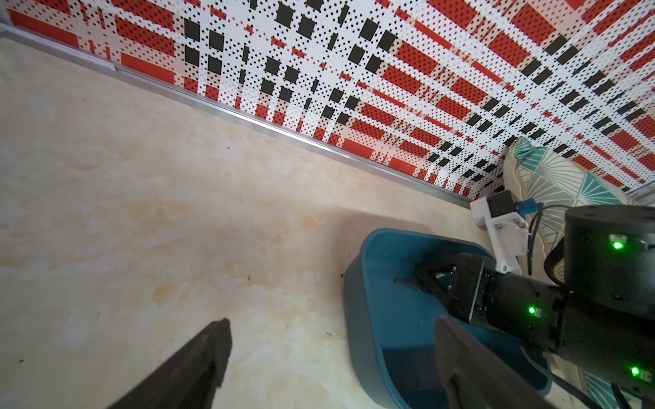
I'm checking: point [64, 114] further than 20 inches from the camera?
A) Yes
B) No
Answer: B)
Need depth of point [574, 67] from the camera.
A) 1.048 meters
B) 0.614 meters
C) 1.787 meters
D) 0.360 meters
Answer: D)
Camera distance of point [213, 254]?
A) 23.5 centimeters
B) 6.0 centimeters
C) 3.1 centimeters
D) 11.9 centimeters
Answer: A)
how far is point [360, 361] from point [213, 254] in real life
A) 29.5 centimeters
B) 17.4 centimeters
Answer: B)
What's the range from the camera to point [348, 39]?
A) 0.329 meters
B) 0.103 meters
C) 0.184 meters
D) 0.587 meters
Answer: A)
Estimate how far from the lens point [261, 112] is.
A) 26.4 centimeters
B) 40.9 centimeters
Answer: B)
